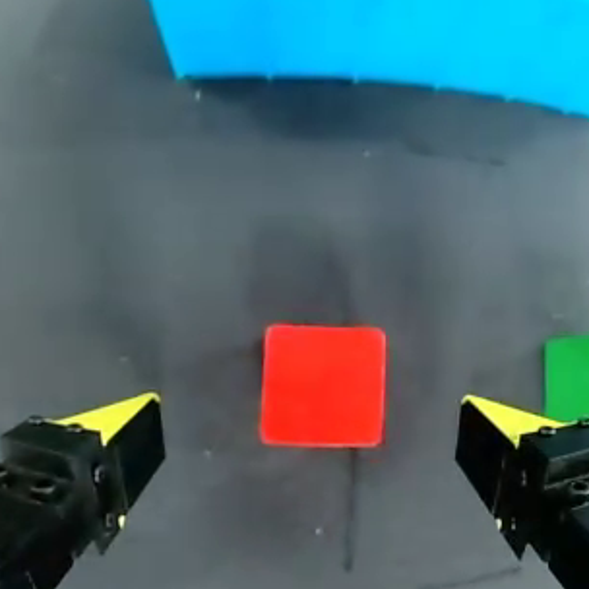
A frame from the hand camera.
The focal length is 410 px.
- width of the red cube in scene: 2.9 centimeters
